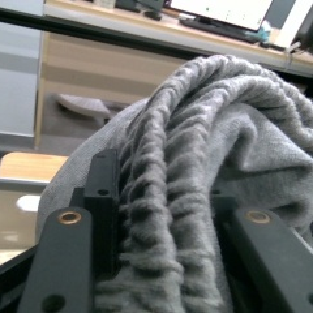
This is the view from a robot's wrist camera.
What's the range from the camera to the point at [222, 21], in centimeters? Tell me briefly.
The distance between the lens and the point at [222, 21] is 175.7 cm.
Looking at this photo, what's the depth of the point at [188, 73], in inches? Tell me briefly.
The point at [188, 73] sits 3.8 in from the camera.
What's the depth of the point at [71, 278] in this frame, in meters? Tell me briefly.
The point at [71, 278] is at a depth of 0.052 m.
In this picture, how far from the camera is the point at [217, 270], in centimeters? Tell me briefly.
Relative to the camera, the point at [217, 270] sits at a depth of 7.2 cm.
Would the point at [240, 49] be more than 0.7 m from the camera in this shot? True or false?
true
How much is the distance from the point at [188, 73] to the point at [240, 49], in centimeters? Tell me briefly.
The straight-line distance between the point at [188, 73] and the point at [240, 49] is 160.6 cm.
